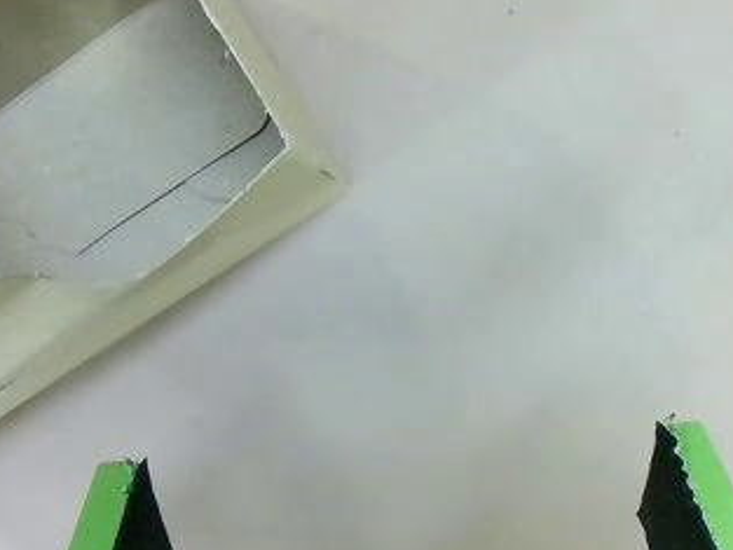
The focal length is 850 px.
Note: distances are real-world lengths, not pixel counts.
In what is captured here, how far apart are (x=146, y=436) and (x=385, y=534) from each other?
0.08m

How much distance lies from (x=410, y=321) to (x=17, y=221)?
0.13 meters

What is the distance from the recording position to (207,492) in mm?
248

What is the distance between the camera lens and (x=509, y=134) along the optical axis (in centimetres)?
24.0

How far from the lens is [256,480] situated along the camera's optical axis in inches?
9.70

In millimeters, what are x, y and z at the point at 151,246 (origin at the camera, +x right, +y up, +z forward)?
(-65, 8, 252)

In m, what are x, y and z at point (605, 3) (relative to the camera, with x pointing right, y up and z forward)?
(0.071, 0.080, 0.237)

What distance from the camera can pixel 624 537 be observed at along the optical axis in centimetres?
23.1

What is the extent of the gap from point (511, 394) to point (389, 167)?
0.07 m

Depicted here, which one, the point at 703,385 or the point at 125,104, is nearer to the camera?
the point at 703,385

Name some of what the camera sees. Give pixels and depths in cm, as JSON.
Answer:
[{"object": "brown cardboard carrier", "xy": [29, 218], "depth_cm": 25.8}]

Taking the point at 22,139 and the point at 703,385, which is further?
the point at 22,139

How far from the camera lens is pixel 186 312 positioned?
25.1 cm

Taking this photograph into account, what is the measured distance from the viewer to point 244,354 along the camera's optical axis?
0.25 meters

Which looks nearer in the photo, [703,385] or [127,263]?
[703,385]

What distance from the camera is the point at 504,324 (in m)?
0.24

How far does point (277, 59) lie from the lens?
249 millimetres

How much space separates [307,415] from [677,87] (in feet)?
0.47
